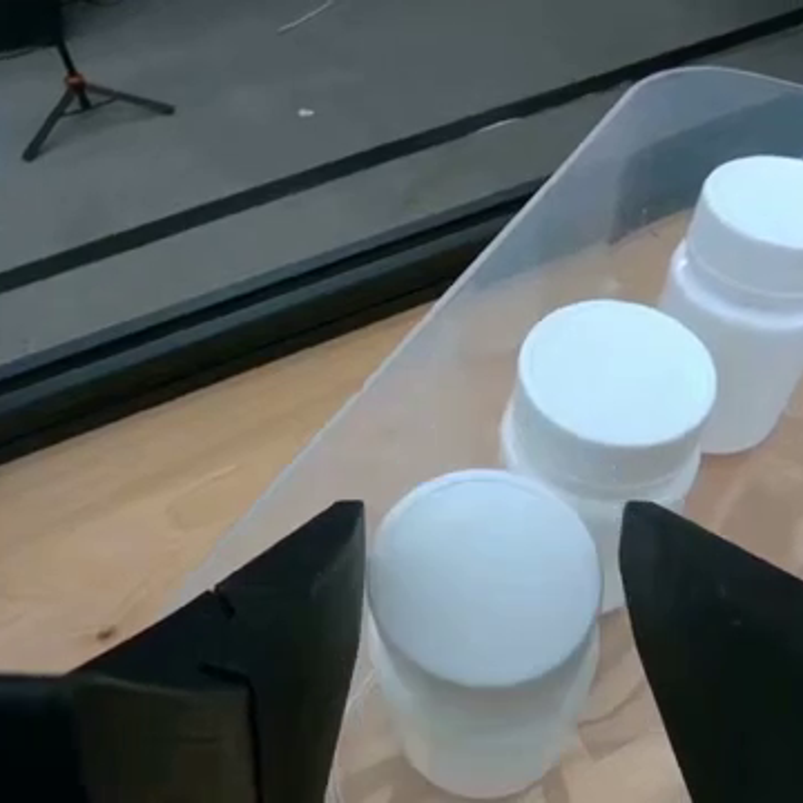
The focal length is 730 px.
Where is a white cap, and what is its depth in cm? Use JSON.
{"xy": [485, 576], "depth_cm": 10.4}
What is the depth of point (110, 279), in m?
1.455
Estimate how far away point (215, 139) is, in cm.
174.1
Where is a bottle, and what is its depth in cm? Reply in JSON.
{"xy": [784, 219], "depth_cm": 15.3}
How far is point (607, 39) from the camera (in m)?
1.953
